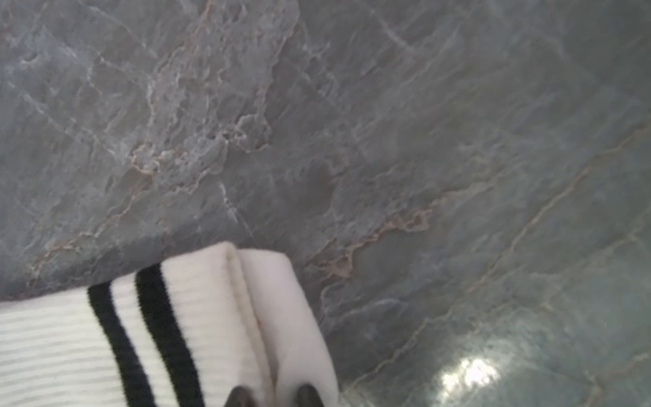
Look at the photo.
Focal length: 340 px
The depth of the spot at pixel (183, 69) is 0.097 m.
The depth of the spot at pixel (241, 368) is 0.091 m.
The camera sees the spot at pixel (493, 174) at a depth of 0.094 m.
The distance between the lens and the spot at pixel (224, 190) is 0.099 m.
